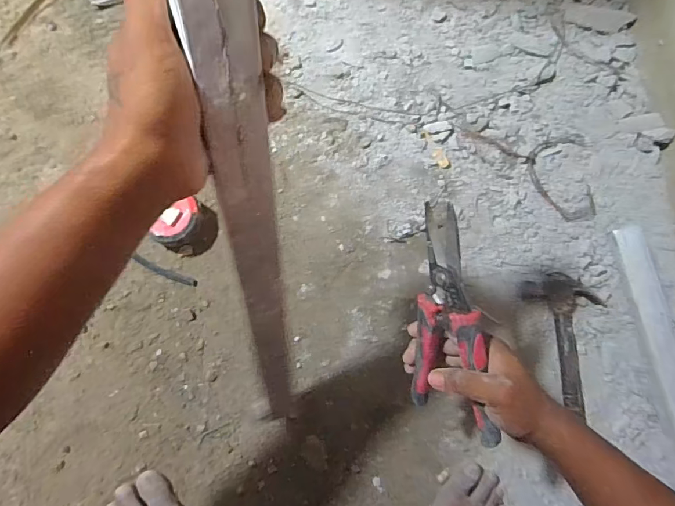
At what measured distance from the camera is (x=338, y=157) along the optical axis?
0.640 meters

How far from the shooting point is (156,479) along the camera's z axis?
21.71 inches

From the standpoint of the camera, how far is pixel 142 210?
0.833ft

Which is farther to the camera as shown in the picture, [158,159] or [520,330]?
[520,330]

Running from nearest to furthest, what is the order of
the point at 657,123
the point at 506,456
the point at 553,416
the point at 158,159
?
the point at 158,159, the point at 553,416, the point at 506,456, the point at 657,123

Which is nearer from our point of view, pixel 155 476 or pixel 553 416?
pixel 553 416

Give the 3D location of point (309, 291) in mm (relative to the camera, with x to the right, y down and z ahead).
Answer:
(-38, 51, 610)

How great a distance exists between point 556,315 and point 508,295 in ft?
0.220

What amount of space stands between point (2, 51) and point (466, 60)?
2.153 feet

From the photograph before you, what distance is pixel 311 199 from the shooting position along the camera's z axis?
2.067 feet

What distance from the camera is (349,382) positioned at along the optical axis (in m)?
0.601

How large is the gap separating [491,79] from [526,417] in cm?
51.6

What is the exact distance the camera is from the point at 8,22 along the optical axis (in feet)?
2.070

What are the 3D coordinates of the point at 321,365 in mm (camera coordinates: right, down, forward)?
(-21, 148, 598)

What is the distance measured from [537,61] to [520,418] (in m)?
0.563

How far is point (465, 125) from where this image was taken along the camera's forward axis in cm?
66.4

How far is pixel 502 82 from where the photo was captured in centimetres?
68.7

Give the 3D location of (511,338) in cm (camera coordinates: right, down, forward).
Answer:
(24.2, 11.9, 63.5)

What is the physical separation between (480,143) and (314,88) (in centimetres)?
25.3

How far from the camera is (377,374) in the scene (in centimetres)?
60.7

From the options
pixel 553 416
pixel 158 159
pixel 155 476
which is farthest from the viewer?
pixel 155 476

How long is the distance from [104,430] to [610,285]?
2.284ft

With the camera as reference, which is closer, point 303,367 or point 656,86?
point 303,367
